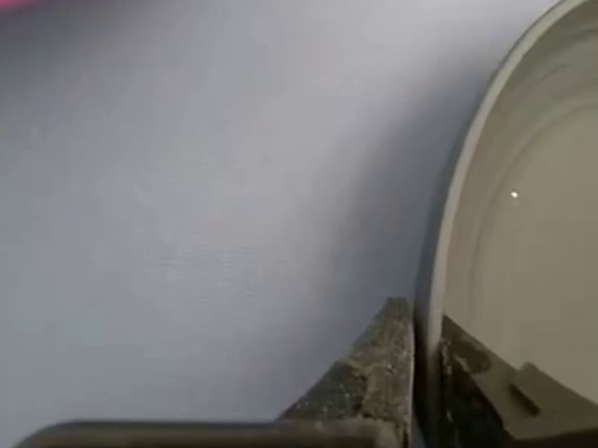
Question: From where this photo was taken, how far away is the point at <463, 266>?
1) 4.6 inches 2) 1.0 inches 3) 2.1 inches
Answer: 1) 4.6 inches

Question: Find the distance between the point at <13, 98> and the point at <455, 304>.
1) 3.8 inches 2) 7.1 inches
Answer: 1) 3.8 inches

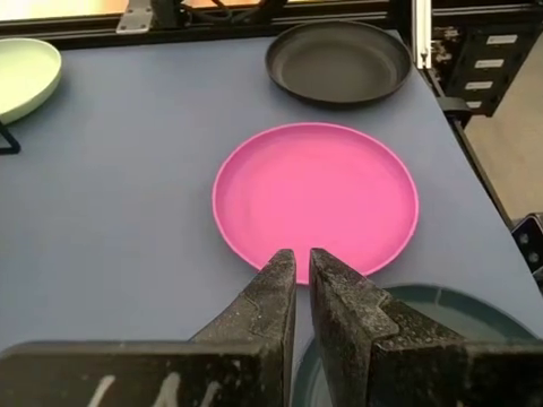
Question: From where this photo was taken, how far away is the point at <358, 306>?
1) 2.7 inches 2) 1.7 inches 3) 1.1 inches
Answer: 1) 2.7 inches

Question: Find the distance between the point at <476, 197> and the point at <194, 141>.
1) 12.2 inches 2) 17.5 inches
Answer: 1) 12.2 inches

